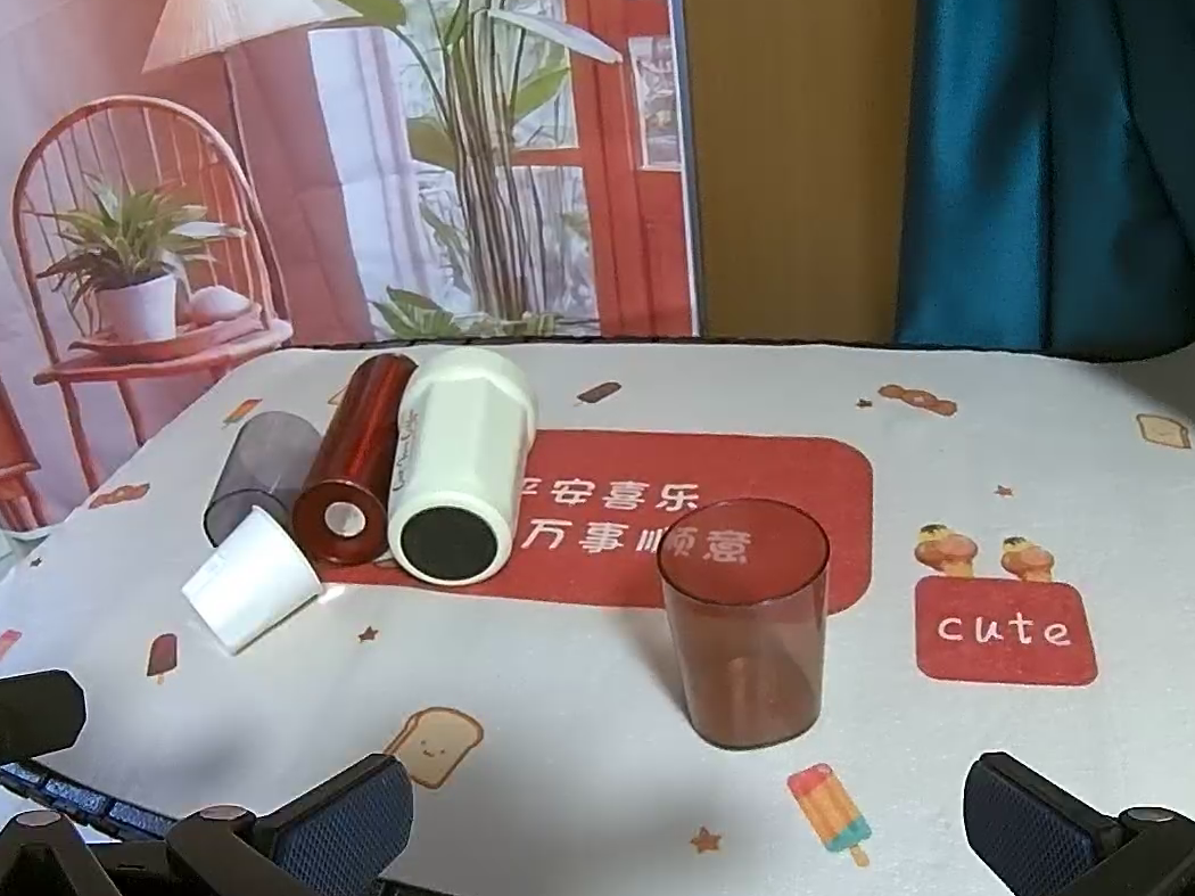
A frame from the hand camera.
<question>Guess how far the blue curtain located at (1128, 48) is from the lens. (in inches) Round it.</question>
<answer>16 in or so.</answer>
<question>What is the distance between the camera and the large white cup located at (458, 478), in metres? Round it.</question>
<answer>0.44 m, roughly.</answer>
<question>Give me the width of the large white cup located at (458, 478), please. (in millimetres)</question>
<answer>The large white cup located at (458, 478): about 75 mm.</answer>
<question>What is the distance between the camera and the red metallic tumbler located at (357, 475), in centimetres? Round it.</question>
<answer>Roughly 48 cm from the viewpoint.</answer>
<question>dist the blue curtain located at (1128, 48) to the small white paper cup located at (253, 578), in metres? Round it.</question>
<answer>My estimate is 0.62 m.</answer>
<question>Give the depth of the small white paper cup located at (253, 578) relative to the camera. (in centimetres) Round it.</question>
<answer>42 cm from the camera.</answer>
